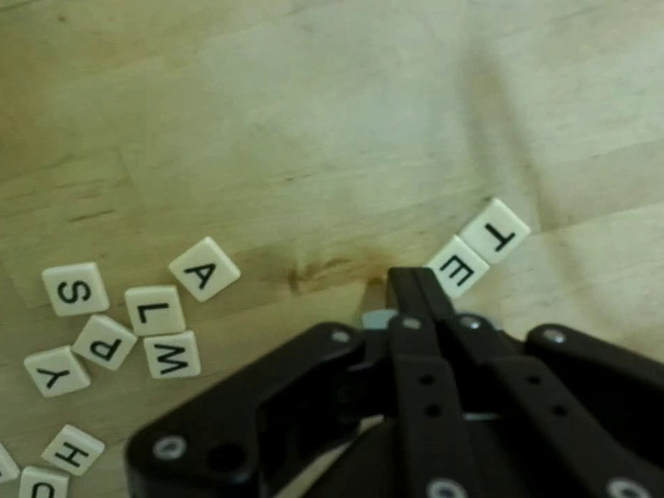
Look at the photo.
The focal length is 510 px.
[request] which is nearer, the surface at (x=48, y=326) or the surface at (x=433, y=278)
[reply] The surface at (x=433, y=278).
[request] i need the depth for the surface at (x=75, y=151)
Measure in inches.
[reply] 6.5in.
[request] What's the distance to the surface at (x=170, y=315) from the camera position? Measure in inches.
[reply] 7.3in.
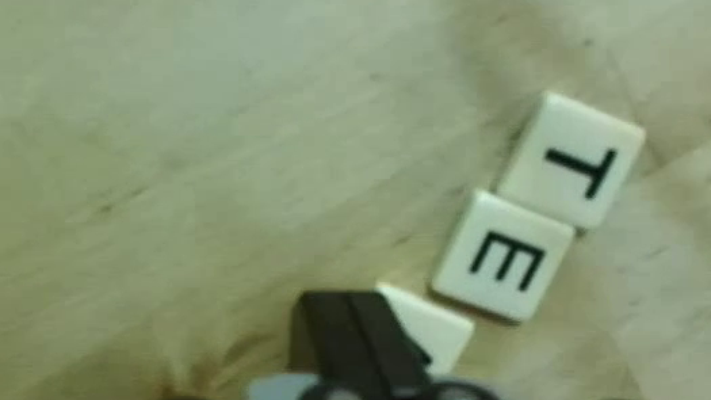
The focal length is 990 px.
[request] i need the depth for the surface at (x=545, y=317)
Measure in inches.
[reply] 7.3in.
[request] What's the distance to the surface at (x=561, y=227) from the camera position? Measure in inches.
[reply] 7.1in.
